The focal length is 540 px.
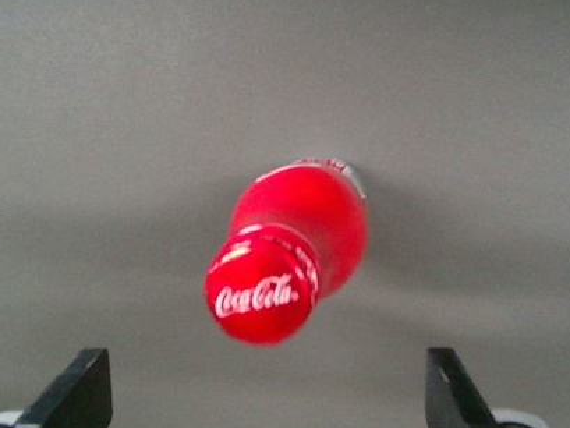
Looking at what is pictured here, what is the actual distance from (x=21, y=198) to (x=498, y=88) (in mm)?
286

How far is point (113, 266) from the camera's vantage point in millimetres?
327

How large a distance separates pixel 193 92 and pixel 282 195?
15.5 cm

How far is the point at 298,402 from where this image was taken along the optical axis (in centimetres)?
32.5

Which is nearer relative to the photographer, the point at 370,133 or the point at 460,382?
the point at 460,382

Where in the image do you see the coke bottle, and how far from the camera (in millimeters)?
(293,250), 135 millimeters

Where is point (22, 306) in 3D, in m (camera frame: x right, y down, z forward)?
(-0.161, 0.056, 0.337)

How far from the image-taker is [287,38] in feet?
0.973

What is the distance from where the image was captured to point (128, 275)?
0.327 m

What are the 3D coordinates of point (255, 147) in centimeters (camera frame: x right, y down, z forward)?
(-1.7, -3.9, 30.7)

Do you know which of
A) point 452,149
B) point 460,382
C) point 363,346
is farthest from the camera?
point 363,346

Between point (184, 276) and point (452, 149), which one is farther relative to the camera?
point (184, 276)

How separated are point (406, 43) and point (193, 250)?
17.0 cm

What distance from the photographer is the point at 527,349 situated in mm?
306

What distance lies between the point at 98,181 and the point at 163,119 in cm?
5.5

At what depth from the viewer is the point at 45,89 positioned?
0.316 m

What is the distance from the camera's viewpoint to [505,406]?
1.024ft

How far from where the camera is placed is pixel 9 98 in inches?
12.57
